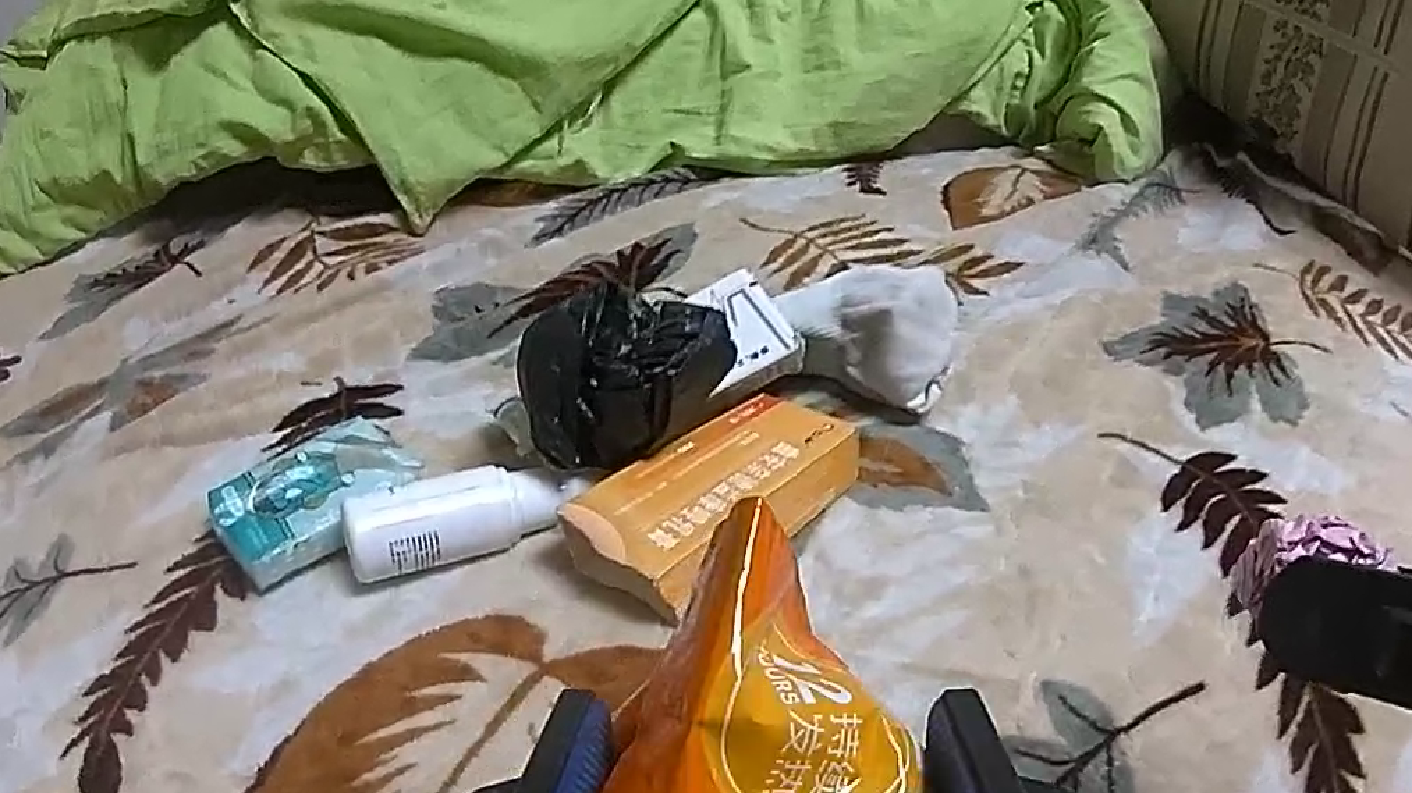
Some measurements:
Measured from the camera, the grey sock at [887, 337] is 34.1 cm away.
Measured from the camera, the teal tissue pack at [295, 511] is 27.0 cm away.
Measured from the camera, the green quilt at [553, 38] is 52.7 cm away.
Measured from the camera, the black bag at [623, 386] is 27.4 cm away.
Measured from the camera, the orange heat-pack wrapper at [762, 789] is 9.3 cm away.
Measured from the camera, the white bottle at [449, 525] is 27.0 cm away.
